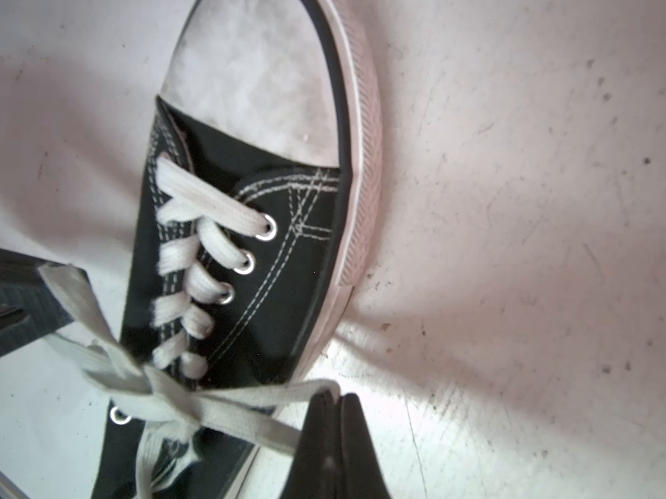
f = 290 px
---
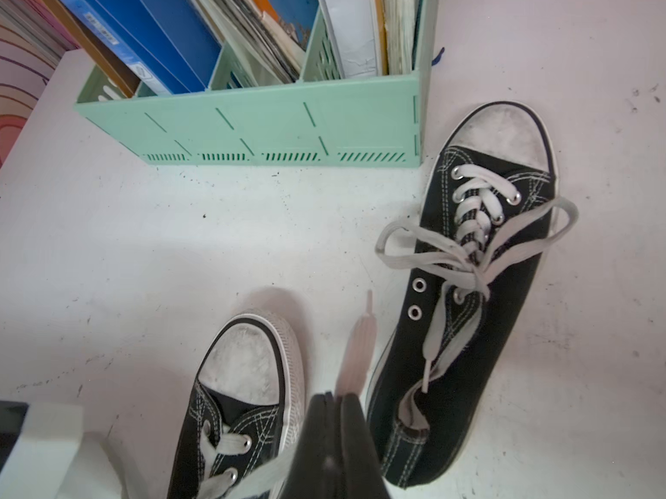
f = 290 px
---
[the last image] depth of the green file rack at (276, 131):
25 cm
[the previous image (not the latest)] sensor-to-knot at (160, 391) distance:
11 cm
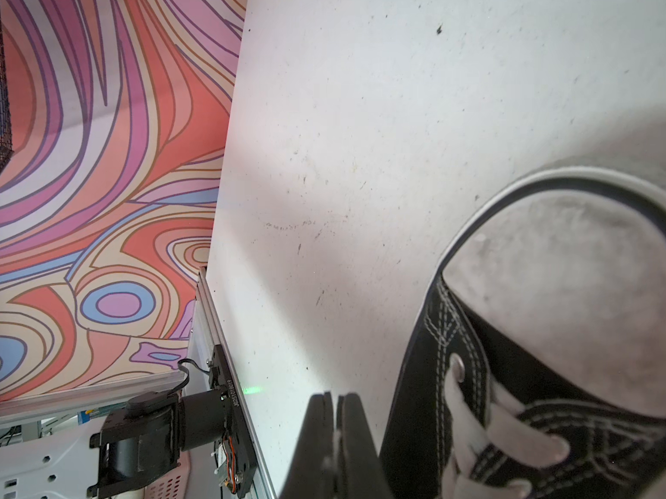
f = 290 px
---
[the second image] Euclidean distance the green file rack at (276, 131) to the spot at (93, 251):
26 cm
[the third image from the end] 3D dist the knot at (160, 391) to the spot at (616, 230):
17 cm
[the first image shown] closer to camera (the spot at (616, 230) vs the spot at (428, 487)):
The spot at (616, 230)
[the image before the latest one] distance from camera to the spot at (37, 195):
41 cm
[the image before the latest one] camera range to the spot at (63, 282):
34 cm
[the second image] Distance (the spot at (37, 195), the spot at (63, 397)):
28 cm
